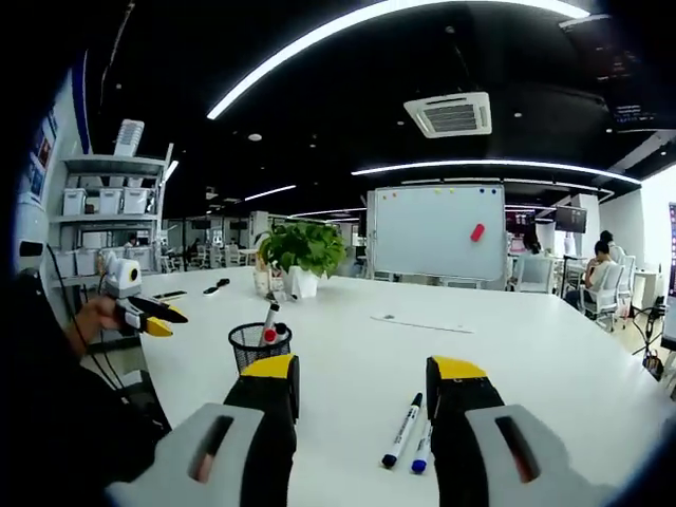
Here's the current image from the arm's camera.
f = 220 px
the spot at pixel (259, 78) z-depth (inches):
62
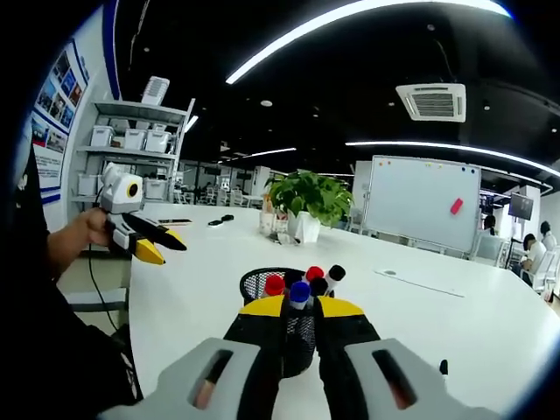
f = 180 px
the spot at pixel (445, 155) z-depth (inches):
126
